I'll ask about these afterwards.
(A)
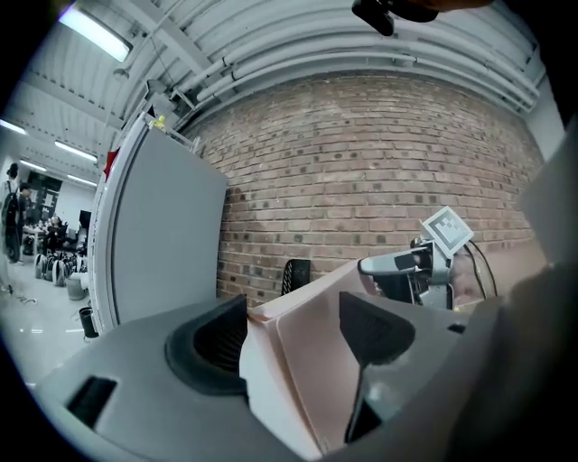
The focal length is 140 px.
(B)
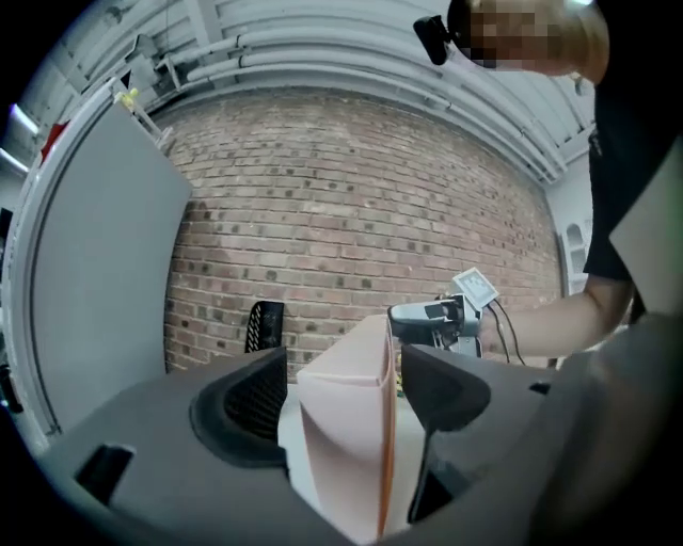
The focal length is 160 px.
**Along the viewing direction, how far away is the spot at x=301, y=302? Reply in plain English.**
The camera is 0.571 meters from the spot at x=301, y=302.

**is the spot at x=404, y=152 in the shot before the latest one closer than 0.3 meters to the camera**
No

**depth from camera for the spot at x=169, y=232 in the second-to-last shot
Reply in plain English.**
The spot at x=169, y=232 in the second-to-last shot sits about 0.429 meters away.

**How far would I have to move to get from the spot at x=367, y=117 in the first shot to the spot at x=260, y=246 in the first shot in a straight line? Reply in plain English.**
They're about 0.936 meters apart.

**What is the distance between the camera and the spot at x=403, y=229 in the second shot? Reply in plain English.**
About 0.671 meters.

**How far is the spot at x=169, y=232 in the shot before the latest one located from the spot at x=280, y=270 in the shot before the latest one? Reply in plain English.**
Estimated: 0.504 meters.

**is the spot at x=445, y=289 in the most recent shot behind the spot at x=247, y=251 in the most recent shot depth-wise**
Yes

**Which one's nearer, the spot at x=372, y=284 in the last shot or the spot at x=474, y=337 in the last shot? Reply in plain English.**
Closer: the spot at x=474, y=337 in the last shot

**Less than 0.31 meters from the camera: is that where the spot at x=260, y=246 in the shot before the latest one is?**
No

